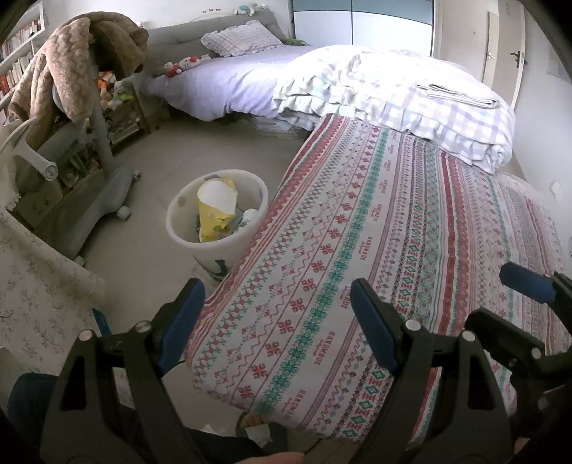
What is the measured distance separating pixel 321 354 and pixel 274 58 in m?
1.188

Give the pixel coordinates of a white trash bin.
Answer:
(178,228)

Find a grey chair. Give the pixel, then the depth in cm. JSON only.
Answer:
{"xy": [102, 193], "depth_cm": 75.0}

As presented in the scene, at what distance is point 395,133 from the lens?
43.7 cm

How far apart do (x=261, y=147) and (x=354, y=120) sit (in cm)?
62.9

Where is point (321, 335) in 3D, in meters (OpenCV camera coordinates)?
(0.047, 0.117, 0.206)

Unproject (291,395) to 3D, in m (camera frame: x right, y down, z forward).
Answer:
(0.013, 0.167, 0.166)

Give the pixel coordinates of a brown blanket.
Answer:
(72,64)

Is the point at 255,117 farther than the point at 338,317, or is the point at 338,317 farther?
the point at 255,117

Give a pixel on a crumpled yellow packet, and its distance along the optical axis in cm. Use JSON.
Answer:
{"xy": [214, 211], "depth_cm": 34.8}

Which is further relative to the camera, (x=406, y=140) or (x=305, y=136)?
(x=305, y=136)

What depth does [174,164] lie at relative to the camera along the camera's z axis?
3.328 ft

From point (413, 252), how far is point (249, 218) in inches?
10.86

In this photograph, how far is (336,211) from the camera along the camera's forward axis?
315 mm

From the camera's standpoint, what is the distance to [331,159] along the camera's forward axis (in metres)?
0.398

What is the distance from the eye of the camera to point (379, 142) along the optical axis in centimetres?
43.6

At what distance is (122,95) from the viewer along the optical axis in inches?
41.04

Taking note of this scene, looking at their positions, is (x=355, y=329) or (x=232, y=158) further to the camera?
(x=232, y=158)

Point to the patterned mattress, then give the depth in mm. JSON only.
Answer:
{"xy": [393, 232], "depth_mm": 281}

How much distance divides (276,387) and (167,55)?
180.0cm

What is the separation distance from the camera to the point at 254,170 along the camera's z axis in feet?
2.987

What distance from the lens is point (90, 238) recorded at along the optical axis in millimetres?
724

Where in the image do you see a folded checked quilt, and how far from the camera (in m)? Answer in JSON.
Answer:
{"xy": [410, 96], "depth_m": 0.373}
